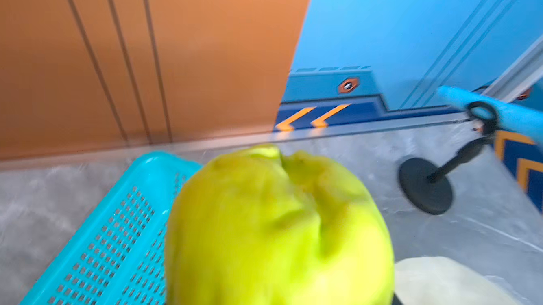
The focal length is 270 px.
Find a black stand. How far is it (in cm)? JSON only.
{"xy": [426, 186], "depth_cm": 56.5}
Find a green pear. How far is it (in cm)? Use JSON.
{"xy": [280, 247], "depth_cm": 5.8}
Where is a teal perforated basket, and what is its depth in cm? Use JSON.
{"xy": [95, 299], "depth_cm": 33.6}
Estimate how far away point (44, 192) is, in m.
0.413
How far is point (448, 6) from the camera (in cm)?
45.7
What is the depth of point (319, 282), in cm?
5.6
